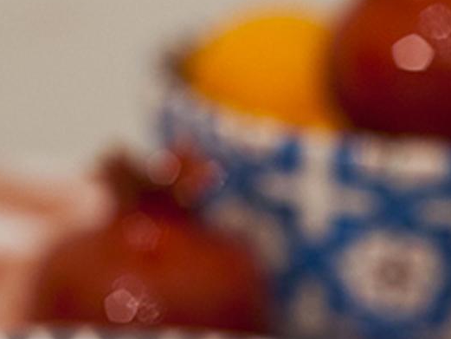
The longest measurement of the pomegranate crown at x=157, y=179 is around 4.3 centimetres.
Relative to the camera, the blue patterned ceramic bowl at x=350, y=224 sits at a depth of 76.1 centimetres.
